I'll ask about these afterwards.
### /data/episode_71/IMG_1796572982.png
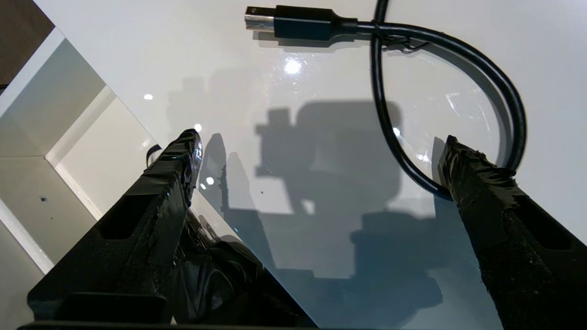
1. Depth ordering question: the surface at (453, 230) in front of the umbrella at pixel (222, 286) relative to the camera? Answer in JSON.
{"value": true}
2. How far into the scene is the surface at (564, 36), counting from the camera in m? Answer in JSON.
{"value_m": 0.129}
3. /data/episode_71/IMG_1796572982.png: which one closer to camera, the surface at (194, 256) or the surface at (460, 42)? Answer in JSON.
{"value": "surface at (460, 42)"}
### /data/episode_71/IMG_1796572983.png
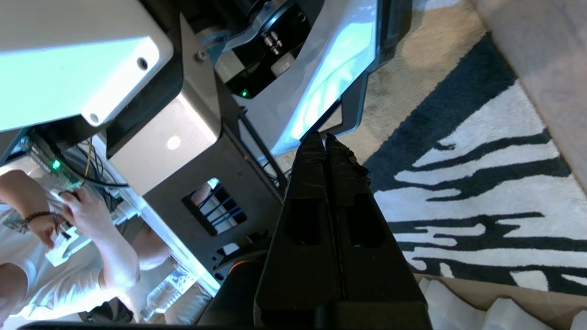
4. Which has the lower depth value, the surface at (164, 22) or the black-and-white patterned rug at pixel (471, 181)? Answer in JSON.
{"value": "surface at (164, 22)"}
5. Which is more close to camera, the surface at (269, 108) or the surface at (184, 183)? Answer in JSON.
{"value": "surface at (184, 183)"}
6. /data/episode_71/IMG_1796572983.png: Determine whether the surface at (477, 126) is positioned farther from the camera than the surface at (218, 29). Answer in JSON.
{"value": true}
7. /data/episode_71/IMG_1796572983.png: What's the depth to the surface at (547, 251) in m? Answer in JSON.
{"value_m": 0.666}
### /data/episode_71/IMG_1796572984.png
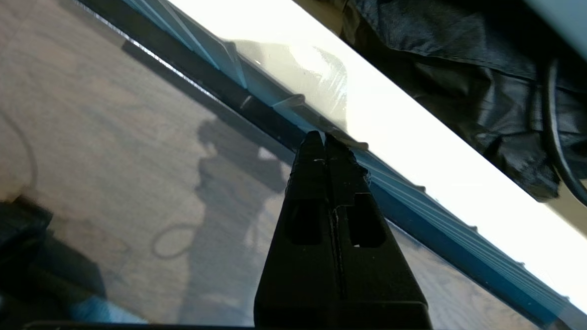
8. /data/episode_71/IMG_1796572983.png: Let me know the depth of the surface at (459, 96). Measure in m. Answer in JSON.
{"value_m": 0.585}
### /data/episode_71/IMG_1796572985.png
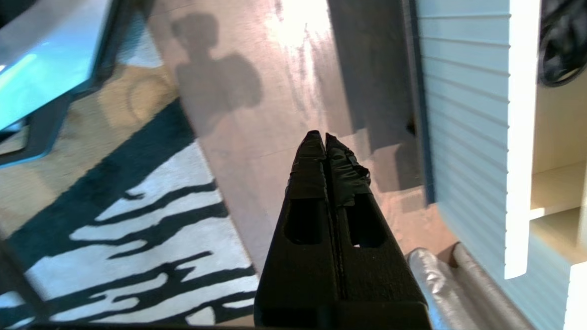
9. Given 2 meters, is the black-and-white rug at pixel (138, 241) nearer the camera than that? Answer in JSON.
{"value": true}
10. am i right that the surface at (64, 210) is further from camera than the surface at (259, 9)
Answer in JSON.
{"value": true}
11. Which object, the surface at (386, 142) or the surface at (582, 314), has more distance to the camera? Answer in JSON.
{"value": "surface at (386, 142)"}
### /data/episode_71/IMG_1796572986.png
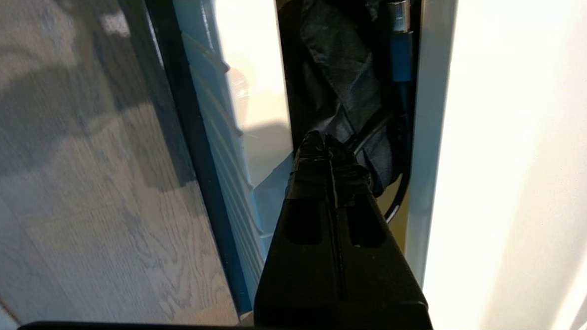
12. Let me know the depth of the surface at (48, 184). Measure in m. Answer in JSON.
{"value_m": 0.477}
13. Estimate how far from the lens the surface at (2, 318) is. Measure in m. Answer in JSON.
{"value_m": 0.524}
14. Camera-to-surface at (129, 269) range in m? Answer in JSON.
{"value_m": 0.588}
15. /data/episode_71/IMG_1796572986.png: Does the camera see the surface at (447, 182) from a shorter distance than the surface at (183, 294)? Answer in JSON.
{"value": true}
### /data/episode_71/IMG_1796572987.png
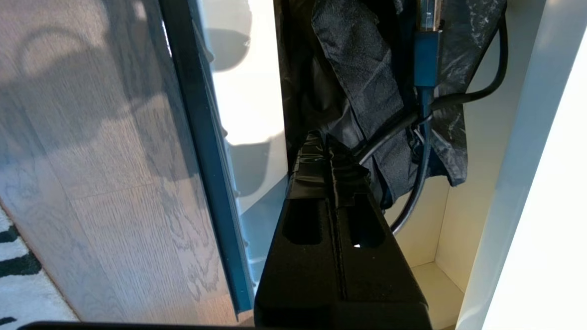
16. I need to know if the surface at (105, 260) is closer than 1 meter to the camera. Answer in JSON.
{"value": true}
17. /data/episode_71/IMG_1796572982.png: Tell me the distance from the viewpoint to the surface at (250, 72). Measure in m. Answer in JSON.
{"value_m": 0.150}
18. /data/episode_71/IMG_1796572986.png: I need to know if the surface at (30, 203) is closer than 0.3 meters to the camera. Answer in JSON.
{"value": false}
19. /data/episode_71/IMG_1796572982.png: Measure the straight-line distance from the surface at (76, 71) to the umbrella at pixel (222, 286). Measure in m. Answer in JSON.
{"value_m": 0.209}
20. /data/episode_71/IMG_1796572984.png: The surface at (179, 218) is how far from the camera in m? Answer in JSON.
{"value_m": 0.524}
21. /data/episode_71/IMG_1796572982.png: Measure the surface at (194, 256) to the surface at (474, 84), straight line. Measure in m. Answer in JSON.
{"value_m": 0.218}
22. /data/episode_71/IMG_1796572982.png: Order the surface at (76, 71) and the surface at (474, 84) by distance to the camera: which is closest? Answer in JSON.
{"value": "surface at (474, 84)"}
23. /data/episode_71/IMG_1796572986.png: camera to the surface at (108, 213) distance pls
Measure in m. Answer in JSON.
{"value_m": 0.531}
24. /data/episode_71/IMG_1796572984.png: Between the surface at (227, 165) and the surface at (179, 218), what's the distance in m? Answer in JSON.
{"value_m": 0.117}
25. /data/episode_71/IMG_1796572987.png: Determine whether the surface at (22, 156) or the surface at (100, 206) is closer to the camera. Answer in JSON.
{"value": "surface at (22, 156)"}
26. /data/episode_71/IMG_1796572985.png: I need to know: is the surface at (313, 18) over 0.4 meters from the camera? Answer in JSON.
{"value": true}
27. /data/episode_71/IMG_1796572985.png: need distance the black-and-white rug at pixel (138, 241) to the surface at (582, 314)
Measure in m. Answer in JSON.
{"value_m": 0.784}
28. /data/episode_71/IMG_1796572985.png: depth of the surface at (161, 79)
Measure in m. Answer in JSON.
{"value_m": 0.610}
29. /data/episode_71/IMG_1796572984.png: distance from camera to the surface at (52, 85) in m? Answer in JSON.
{"value_m": 0.475}
